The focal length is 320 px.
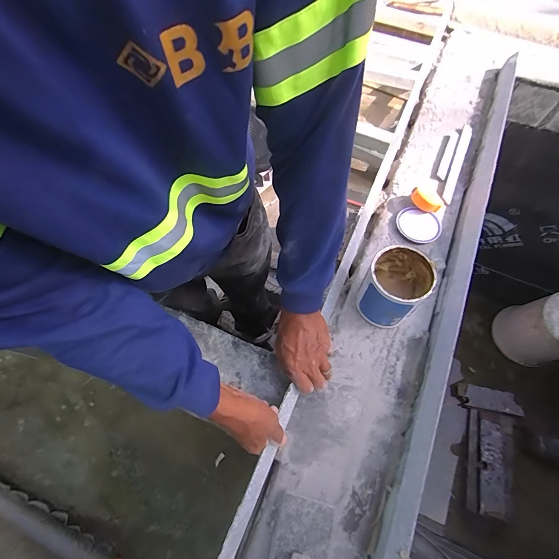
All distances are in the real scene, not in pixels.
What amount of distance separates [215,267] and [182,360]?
0.221 metres

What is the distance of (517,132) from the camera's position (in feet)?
3.313

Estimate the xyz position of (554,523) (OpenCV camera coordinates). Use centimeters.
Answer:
(122.9, 109.2, 141.0)

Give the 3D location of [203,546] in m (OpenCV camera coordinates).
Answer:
(-0.312, 1.099, 1.296)

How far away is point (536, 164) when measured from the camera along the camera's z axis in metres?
1.071

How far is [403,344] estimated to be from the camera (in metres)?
0.563

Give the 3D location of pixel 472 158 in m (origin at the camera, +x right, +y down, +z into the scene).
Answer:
(0.458, -0.288, 0.747)

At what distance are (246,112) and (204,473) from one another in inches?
62.71

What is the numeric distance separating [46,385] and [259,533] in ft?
5.254

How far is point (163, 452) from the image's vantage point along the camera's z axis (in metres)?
1.483

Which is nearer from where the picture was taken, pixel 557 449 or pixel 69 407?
pixel 557 449

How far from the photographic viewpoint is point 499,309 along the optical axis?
168.9cm

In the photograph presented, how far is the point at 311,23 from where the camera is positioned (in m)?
0.221

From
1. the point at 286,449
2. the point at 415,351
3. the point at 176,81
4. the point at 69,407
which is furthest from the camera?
the point at 69,407

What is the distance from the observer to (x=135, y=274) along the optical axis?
309 millimetres

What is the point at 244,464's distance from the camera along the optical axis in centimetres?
140.4

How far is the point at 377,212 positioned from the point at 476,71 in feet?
1.964

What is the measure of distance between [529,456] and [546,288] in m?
0.840

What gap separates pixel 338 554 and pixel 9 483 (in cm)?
166.9

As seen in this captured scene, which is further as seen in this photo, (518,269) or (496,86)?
(518,269)

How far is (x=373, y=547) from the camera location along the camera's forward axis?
0.451 meters

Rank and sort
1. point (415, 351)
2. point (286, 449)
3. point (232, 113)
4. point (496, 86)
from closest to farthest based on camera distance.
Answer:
point (232, 113) < point (286, 449) < point (415, 351) < point (496, 86)

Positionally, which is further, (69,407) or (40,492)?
(69,407)
